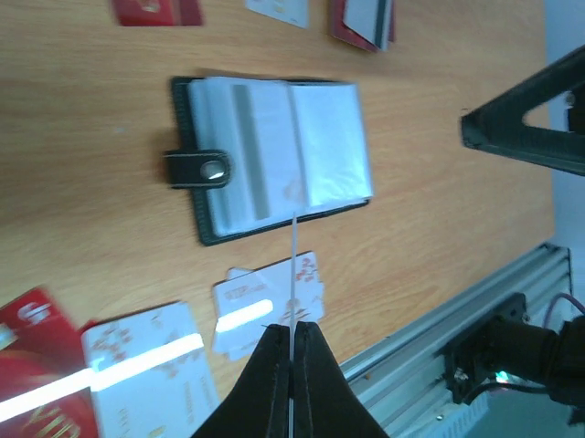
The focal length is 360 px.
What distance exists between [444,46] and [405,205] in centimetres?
18.8

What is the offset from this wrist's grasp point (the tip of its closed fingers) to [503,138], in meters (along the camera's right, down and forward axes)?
(0.087, -0.066, 0.051)

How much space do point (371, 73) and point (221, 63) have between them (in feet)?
0.484

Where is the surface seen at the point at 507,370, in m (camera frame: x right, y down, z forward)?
(0.251, 0.177, 0.407)

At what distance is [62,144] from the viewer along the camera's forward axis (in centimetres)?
18.0

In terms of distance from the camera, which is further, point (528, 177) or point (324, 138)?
point (528, 177)

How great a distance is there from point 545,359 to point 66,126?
472 millimetres

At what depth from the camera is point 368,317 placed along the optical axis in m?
0.318

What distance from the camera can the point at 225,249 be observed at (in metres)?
0.234

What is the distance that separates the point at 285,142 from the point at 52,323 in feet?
0.560

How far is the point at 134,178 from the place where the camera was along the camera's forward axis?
201 mm

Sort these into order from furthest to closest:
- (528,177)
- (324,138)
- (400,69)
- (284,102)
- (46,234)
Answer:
(528,177)
(400,69)
(324,138)
(284,102)
(46,234)

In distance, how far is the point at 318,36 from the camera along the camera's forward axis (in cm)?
27.9

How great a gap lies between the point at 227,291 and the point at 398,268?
0.183 meters

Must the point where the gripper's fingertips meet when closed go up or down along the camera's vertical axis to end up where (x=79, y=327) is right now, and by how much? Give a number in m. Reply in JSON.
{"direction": "down", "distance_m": 0.024}

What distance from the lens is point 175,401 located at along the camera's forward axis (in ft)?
0.705

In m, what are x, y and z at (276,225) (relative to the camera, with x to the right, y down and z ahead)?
(-0.009, 0.007, 0.255)

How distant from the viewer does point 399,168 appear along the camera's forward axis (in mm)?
341

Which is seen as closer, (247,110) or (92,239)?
(92,239)

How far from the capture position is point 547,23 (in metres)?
0.573

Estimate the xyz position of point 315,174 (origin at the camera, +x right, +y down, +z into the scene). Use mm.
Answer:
(19, -31, 265)

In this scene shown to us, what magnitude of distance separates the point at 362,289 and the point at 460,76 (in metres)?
0.276

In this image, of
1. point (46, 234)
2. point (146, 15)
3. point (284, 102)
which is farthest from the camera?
point (284, 102)

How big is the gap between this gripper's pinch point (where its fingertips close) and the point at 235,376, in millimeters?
167

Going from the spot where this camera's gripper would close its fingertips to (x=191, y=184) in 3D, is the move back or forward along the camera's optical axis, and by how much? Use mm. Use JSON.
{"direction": "forward", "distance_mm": 104}

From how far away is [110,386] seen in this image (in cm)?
19.3

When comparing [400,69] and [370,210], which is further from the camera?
[400,69]
